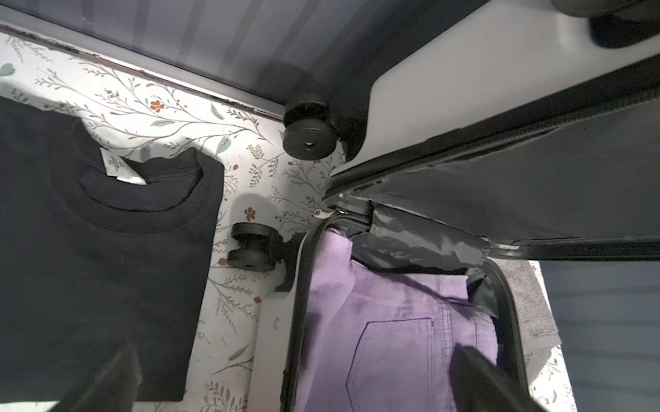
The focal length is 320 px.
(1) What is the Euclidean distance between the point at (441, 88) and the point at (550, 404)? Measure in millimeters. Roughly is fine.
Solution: 697 mm
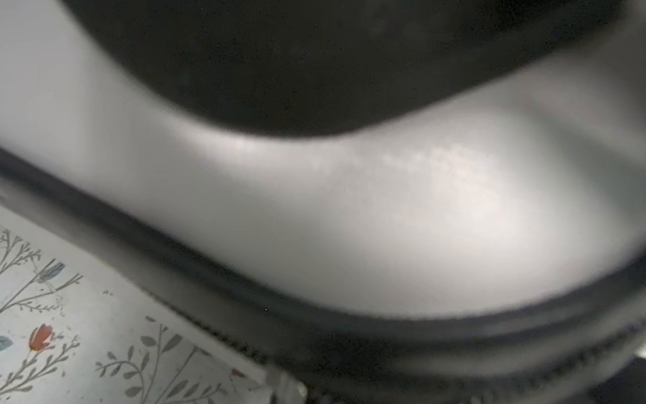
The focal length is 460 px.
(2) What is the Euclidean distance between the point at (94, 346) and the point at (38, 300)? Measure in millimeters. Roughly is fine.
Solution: 45 mm
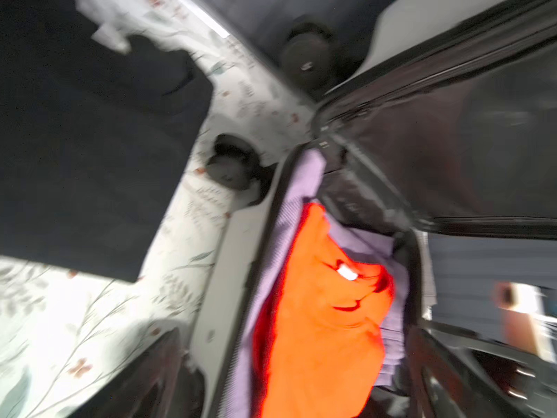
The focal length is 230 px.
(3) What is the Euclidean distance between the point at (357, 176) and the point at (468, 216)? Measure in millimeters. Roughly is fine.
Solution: 228 mm
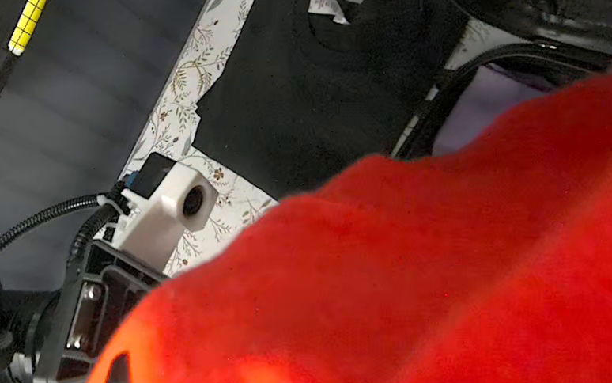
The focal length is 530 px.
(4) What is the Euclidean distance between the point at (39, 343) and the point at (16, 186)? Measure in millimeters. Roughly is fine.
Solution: 444 mm
